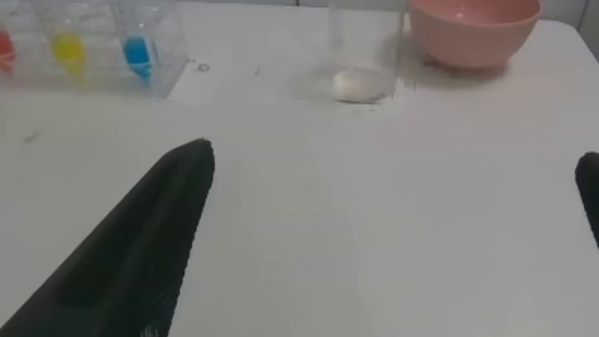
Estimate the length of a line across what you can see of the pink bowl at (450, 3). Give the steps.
Actual span ~ 12.7 cm
Edge pixels: (410, 21), (534, 21)
Span in pixels = 534 - 410 = 124 px
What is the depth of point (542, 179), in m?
0.421
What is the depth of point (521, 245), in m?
0.362
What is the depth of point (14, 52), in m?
0.508
